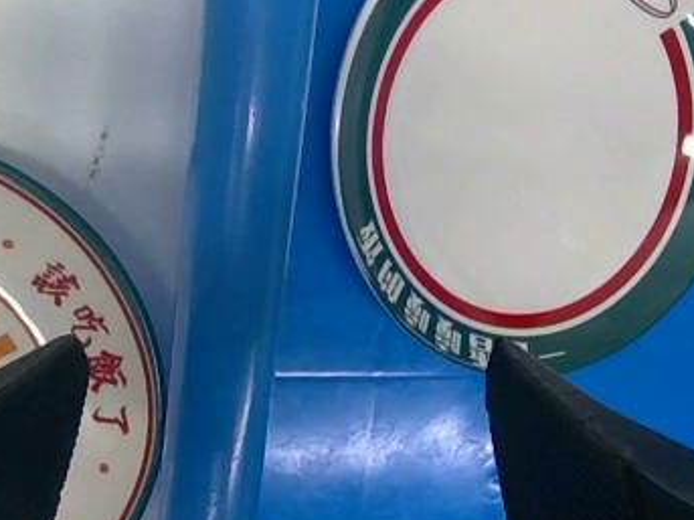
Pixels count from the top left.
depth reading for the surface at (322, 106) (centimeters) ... 30
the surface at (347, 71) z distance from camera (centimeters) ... 28
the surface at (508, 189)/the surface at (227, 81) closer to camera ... surface at (227, 81)
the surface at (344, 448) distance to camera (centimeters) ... 34
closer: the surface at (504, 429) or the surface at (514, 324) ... surface at (504, 429)
